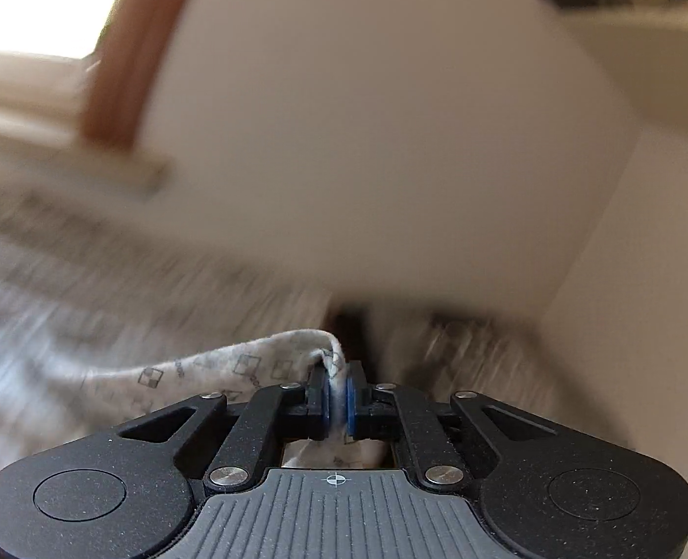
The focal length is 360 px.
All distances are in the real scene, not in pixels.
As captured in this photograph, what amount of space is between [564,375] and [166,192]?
525 millimetres

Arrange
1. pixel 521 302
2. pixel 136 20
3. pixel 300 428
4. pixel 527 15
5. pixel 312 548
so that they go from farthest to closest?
1. pixel 521 302
2. pixel 527 15
3. pixel 136 20
4. pixel 300 428
5. pixel 312 548

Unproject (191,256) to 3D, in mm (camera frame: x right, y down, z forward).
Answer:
(-158, -24, 357)

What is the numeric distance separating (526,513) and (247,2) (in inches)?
14.58

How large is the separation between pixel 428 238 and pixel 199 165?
262 mm

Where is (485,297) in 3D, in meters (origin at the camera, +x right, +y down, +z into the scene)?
(0.198, 0.025, 0.485)

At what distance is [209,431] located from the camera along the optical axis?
0.230ft

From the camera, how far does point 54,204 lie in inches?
11.30

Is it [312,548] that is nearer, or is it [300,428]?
[312,548]

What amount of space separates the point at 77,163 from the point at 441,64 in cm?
36.5

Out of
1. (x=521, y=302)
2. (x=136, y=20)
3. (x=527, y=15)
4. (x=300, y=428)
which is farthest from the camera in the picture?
(x=521, y=302)

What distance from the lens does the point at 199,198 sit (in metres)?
0.333

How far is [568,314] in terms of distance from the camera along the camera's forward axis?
45.0cm

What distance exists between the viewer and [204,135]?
30.4 cm

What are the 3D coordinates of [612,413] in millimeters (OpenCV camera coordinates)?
(337, 167, 344)

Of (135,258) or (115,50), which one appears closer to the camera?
(115,50)

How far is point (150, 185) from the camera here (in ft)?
1.019

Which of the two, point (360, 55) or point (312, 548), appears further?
point (360, 55)

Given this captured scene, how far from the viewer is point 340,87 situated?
0.313m

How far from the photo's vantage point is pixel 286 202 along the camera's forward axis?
0.358 meters

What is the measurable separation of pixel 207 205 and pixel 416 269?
250mm

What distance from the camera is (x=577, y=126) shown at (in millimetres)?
384

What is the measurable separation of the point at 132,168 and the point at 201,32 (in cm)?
14.0
